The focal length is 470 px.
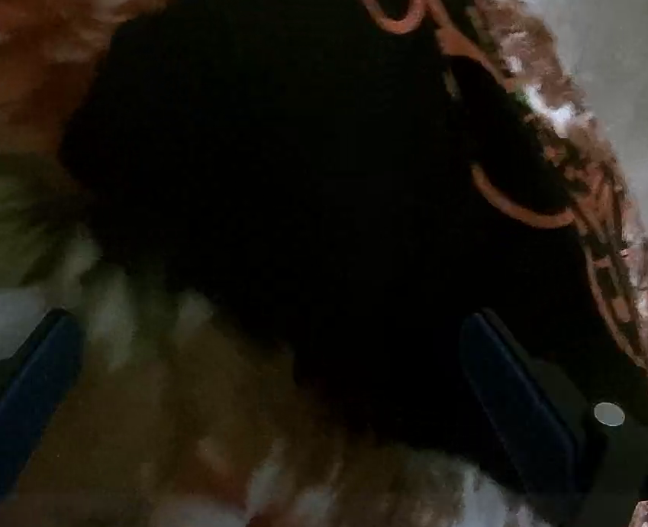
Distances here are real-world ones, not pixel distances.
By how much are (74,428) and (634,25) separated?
0.87m

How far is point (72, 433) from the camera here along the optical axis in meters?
0.09

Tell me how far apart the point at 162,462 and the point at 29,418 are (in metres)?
0.04

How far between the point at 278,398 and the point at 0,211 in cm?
9.4

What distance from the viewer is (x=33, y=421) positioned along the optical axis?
3.06 inches

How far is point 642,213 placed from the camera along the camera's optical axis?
83.2cm

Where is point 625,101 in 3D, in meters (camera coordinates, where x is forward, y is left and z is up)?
(0.686, -0.559, 0.260)

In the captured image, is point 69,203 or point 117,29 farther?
point 117,29

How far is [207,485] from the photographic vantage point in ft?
0.37

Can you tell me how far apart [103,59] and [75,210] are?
52mm

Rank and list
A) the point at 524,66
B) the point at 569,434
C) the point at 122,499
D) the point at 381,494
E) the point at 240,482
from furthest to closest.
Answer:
the point at 524,66, the point at 381,494, the point at 240,482, the point at 122,499, the point at 569,434

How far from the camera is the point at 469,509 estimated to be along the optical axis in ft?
0.65

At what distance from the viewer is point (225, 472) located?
11.8 centimetres

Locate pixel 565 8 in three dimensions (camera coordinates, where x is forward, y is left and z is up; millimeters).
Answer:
(607, -411, 388)

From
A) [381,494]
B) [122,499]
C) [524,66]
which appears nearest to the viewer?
[122,499]

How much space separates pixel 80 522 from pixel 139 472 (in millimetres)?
21

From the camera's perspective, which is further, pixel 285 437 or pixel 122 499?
pixel 285 437

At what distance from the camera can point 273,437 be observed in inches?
5.24

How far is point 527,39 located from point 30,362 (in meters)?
0.73

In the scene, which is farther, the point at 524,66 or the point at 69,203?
the point at 524,66

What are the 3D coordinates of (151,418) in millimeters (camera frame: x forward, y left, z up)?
(108, 42, -41)

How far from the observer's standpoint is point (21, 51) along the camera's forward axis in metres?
0.10

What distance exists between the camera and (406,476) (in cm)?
17.1
